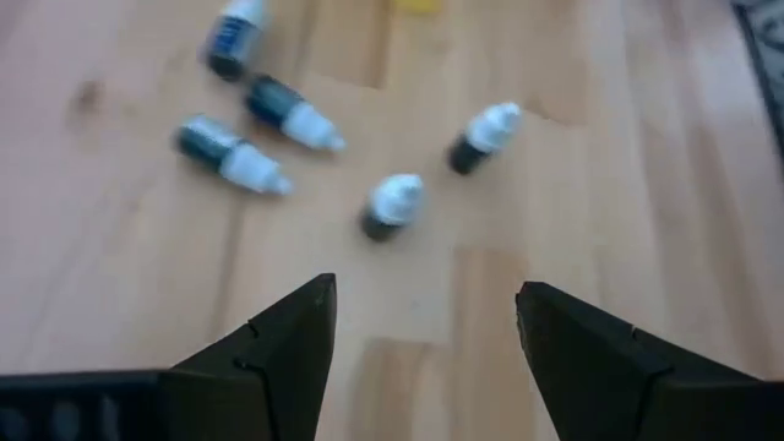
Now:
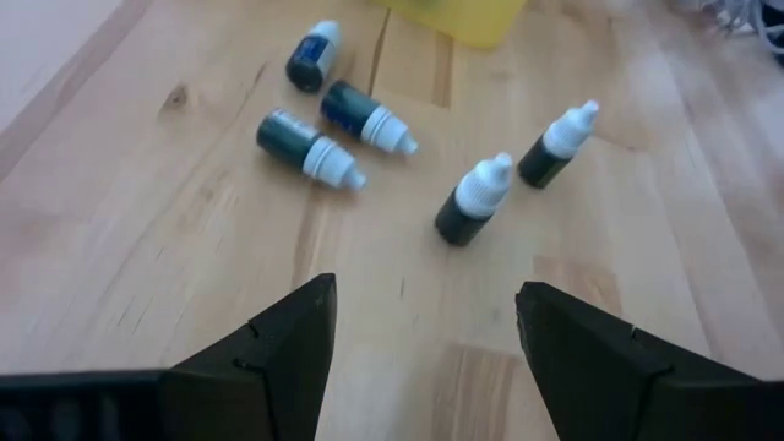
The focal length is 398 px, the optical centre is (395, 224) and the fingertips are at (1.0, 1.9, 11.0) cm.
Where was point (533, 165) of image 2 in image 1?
[458, 156]
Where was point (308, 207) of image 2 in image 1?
[233, 210]
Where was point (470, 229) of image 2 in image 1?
[388, 232]
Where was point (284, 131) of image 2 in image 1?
[205, 141]
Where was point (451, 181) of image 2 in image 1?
[378, 173]
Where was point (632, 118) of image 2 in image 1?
[573, 86]
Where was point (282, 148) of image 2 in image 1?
[203, 155]
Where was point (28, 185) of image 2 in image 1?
out of view
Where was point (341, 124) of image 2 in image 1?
[265, 117]
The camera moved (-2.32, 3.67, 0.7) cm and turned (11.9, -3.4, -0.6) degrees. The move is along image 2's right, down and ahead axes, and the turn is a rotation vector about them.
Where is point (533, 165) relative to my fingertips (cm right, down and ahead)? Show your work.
Same point in image 1: (458, 156)
Lens distortion: small
With the camera's turn undone = (458, 156) rotated by (-11.9, 3.4, 0.6) degrees = (482, 240)
Parallax in y = 240 - 165 = 75 px
Pixels from centre = 240 - 224 = 16 px
Depth = (focal length * move down - pixels from centre * move ahead) / parallax = (398 * 3.67 - 16 * 0.7) / 75 = (1460.66 - 11.2) / 75 = 1449.46 / 75 = 19.3 cm
Right of the camera = (x - centre x) * depth / focal length = (533 - 395) * 19.3 / 398 = 6.7 cm
Down from the camera = (y - centre y) * depth / focal length = (165 - 224) * 19.3 / 398 = -2.9 cm
From the fingertips = (right, down, depth) - fingertips = (6.7, -2.9, 19.3) - (1.0, 1.9, 11.0) = (5.7, -4.8, 8.3) cm
If I closed now, would that point be between the fingertips? no
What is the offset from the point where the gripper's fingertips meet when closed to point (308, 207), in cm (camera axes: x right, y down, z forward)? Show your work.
Same point in image 1: (233, 210)
Lens distortion: small
With the camera's turn undone = (233, 210) rotated by (-11.9, 3.4, 0.6) degrees = (258, 291)
Parallax in y = 291 - 207 = 84 px
Pixels from centre = 291 - 224 = 67 px
Depth = (focal length * move down - pixels from centre * move ahead) / parallax = (398 * 3.67 - 67 * 0.7) / 84 = (1460.66 - 46.9) / 84 = 1413.76 / 84 = 16.8 cm
Right of the camera = (x - centre x) * depth / focal length = (308 - 395) * 16.8 / 398 = -3.7 cm
Down from the camera = (y - centre y) * depth / focal length = (207 - 224) * 16.8 / 398 = -0.7 cm
From the fingertips = (right, down, depth) - fingertips = (-3.7, -0.7, 16.8) - (1.0, 1.9, 11.0) = (-4.7, -2.6, 5.8) cm
If I closed now, would that point be between the fingertips? no
